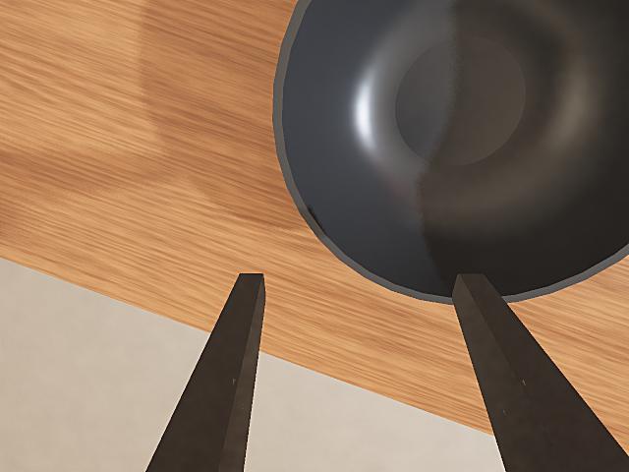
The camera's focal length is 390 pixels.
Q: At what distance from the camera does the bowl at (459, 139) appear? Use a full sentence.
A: The camera's distance to the bowl at (459, 139) comes out to 15.4 cm.
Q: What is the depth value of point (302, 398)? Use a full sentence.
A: The range from the camera to point (302, 398) is 121.4 cm.
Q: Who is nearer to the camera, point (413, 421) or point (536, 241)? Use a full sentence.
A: Looking at point (413, 421) and point (536, 241), the camera sits closer to point (536, 241).
